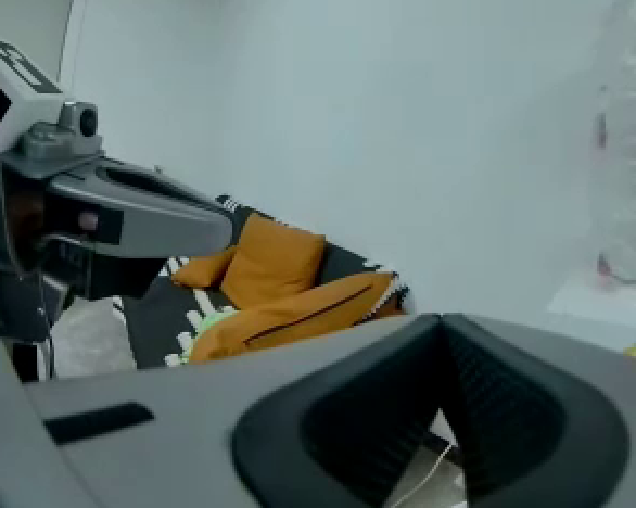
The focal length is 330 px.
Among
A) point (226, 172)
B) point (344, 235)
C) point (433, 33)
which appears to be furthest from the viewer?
point (226, 172)

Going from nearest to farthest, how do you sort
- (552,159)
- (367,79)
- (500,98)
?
1. (552,159)
2. (500,98)
3. (367,79)

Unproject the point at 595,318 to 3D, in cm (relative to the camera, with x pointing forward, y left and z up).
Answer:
(34.0, -34.8, -11.1)

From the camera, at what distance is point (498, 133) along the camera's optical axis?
2.110 ft

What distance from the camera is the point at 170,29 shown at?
7.023 feet

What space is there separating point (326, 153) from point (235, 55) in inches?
48.90

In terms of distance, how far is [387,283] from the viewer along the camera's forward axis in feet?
3.21

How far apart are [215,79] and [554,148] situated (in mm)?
2346

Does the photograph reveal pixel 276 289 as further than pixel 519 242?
Yes

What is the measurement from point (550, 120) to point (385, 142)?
1.701 ft

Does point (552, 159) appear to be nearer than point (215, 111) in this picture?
Yes

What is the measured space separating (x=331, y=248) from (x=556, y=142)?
0.86 meters

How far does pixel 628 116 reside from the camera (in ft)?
0.90

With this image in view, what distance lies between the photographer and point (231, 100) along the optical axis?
1984 mm

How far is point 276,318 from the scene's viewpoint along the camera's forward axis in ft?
2.50

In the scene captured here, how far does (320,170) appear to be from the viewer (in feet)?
4.15

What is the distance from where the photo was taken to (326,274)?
1221 mm

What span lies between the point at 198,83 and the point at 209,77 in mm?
96

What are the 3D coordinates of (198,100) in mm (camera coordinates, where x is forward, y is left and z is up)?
(2385, 958, 1076)

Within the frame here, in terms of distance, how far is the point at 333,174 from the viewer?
47.34 inches

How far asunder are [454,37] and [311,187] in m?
0.81

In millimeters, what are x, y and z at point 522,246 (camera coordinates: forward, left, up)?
(661, -456, -4)

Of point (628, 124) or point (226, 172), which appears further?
point (226, 172)
